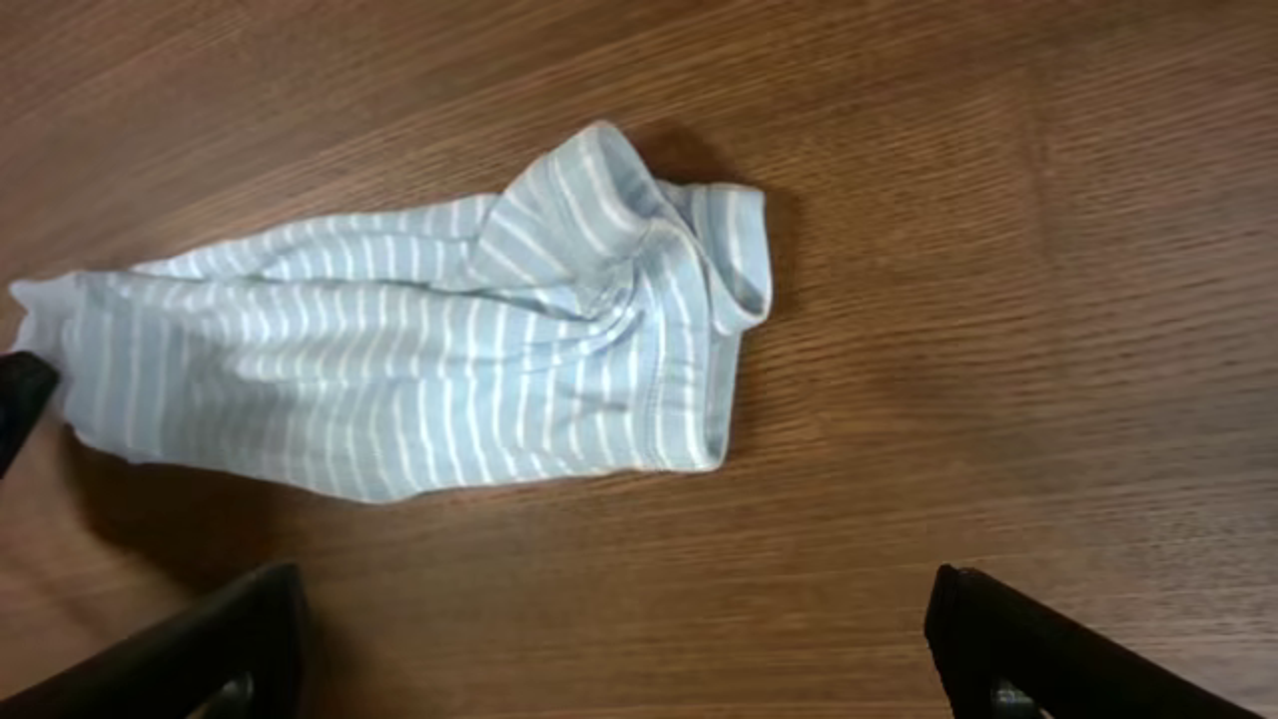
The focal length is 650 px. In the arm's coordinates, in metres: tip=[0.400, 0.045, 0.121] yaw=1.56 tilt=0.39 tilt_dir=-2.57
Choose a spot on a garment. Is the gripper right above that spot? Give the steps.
Garment: at (476, 340)
Going straight down, the gripper lands at: (717, 428)
Error right in the picture ~ -0.085 m
Error up in the picture ~ 0.027 m
Picture right, in the arm's axes = (cos(yaw), sin(yaw)) = (cos(1.56), sin(1.56)) = (0.011, 1.000)
Picture up, in the arm's axes = (-sin(yaw), cos(yaw)) = (-1.000, 0.011)
Move = error right * picture right + error up * picture up = -0.085 * (0.011, 1.000) + 0.027 * (-1.000, 0.011) = (-0.028, -0.085) m
Target = tip + move = (0.400, 0.045) + (-0.028, -0.085) = (0.372, -0.040) m
Length of the move = sqrt((-0.028)**2 + (-0.085)**2) = 0.089 m
Lined up (within 0.02 m)? 0.089 >= 0.02, so no
